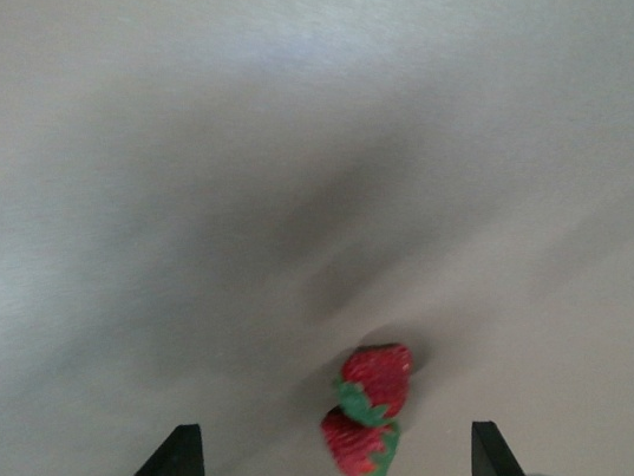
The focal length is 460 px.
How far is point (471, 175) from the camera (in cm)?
18.7
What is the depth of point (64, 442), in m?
0.210
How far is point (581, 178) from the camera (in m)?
0.194
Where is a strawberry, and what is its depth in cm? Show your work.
Location: (363, 450)
Edge pixels: (324, 439), (392, 456)
Apparent size = √((392 − 324)² + (456 − 439)²) = 70 px
Actual size ≈ 3.3 cm
Distance from the camera = focal length × actual size / apparent size = 460 × 3.3 / 70 = 21.7 cm
